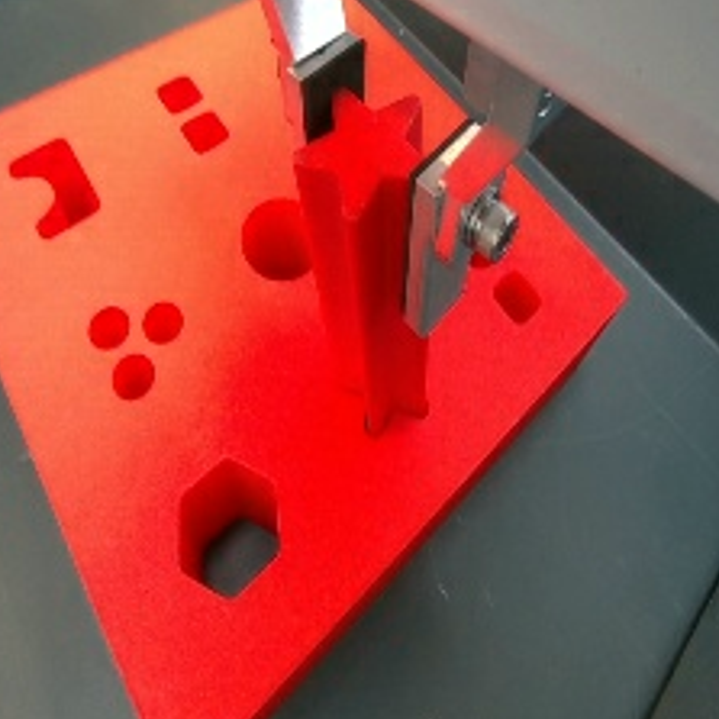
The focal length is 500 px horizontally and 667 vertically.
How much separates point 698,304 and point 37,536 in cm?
35.0

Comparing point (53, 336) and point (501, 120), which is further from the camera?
point (53, 336)

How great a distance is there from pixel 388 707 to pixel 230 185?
0.180 m

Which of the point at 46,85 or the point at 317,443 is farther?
the point at 46,85

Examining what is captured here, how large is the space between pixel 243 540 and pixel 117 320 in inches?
3.38

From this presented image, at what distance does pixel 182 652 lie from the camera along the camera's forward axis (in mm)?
154

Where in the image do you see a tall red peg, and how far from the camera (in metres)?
(365, 291), 0.134 metres

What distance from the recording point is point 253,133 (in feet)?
0.797

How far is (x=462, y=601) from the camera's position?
0.720 ft

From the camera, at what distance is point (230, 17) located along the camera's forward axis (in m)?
0.276

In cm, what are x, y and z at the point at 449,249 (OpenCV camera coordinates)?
(2.1, -1.9, 11.4)

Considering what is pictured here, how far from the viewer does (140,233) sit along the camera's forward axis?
8.37 inches

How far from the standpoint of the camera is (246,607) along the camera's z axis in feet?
0.529

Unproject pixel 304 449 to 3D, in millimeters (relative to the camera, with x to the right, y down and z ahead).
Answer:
(-20, 25, 184)

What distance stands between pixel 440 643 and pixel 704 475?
15.6 centimetres

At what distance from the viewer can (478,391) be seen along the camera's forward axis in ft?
0.662

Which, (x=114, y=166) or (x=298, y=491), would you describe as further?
(x=114, y=166)

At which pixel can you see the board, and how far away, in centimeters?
(146, 453), 17.7 centimeters

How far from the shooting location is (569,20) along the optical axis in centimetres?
6.6
